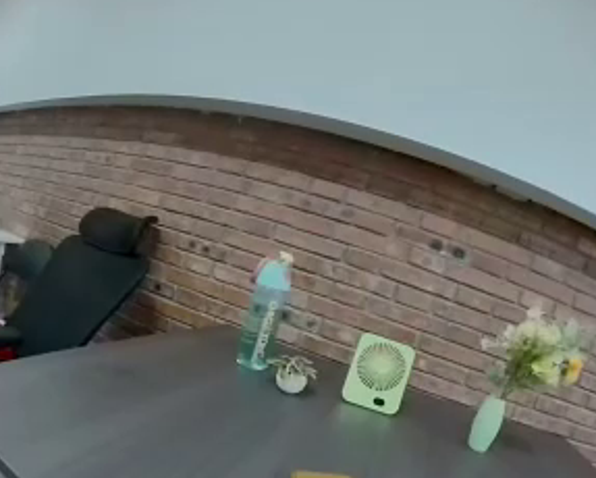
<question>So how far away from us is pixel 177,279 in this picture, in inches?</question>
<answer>47.4in.</answer>
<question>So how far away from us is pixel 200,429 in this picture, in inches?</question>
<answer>16.6in.</answer>
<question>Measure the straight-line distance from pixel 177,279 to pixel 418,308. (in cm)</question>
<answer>86.0cm.</answer>
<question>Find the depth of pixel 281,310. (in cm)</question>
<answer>74.6cm.</answer>
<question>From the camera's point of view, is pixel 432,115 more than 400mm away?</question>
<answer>Yes.</answer>
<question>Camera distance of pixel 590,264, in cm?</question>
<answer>70.4cm.</answer>
